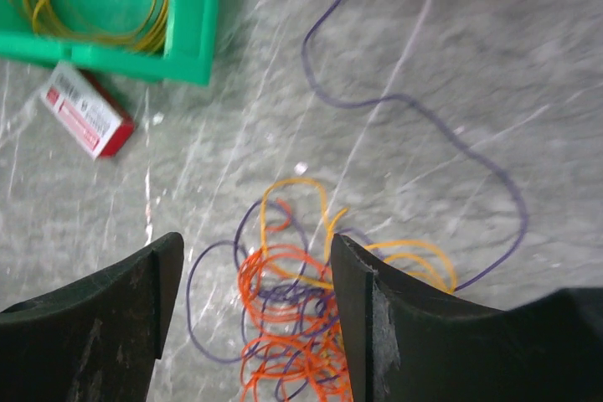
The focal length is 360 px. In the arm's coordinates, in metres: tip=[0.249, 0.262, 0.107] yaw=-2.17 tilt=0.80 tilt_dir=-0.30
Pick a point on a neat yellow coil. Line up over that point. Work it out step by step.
Neat yellow coil: at (144, 39)
Going straight down, the gripper lands at: (306, 211)
Offset right in the picture ≈ -0.108 m
Offset up in the picture ≈ 0.116 m
Picture right, in the arm's axes = (cos(yaw), sin(yaw)) = (cos(-2.17), sin(-2.17)) = (-0.564, -0.826)
Picture up, in the arm's axes = (-sin(yaw), cos(yaw)) = (0.826, -0.564)
Move = offset right · picture right + offset up · picture up = -0.108 · (-0.564, -0.826) + 0.116 · (0.826, -0.564) = (0.157, 0.024) m
Goal = tip + move = (0.249, 0.262) + (0.157, 0.024) = (0.406, 0.286) m
Length of the move = √(0.157² + 0.024²) = 0.159 m
Lined up before the move (within 0.02 m)? 0.159 ≥ 0.02, so no
